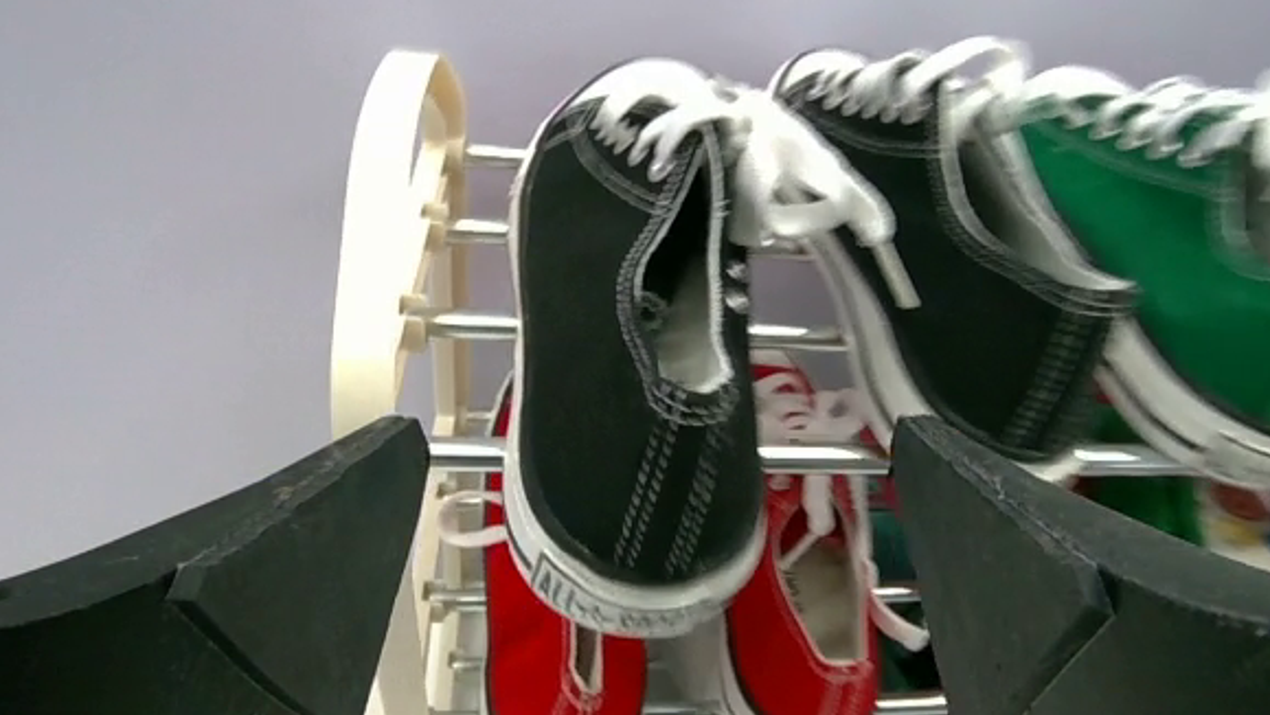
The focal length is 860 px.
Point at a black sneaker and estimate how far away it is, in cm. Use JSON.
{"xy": [632, 477], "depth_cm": 19.0}
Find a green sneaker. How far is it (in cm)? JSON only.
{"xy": [1246, 352], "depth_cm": 25.5}
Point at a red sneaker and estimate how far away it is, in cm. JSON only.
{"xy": [564, 685], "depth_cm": 29.4}
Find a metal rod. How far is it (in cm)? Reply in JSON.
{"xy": [896, 707], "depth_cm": 37.4}
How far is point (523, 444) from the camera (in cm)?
20.4
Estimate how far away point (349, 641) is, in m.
0.118
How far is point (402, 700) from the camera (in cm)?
31.4
